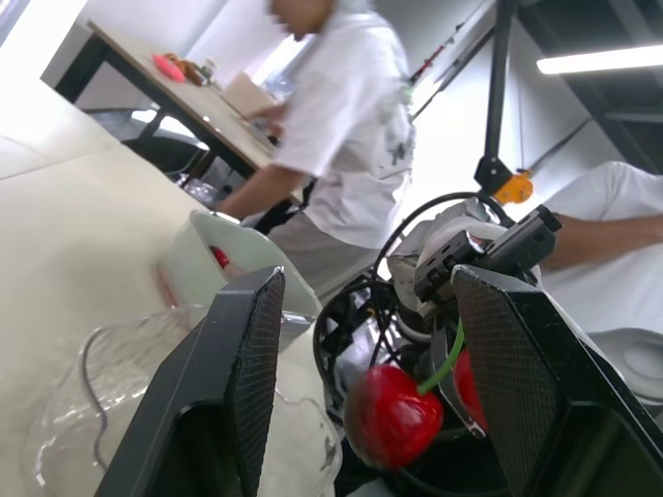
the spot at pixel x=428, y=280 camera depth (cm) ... 18
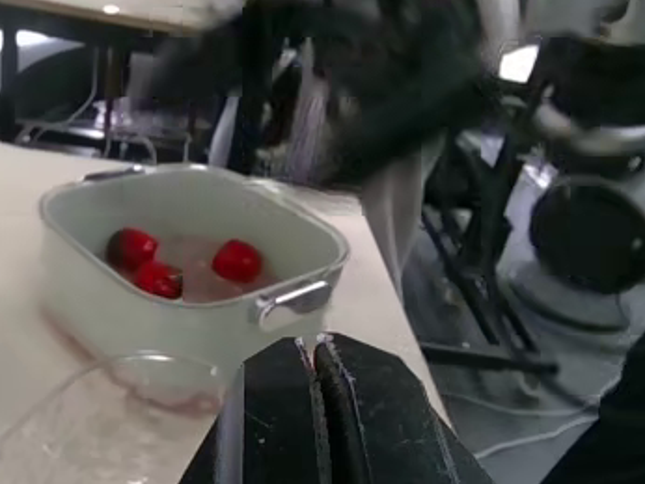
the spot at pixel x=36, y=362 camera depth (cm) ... 39
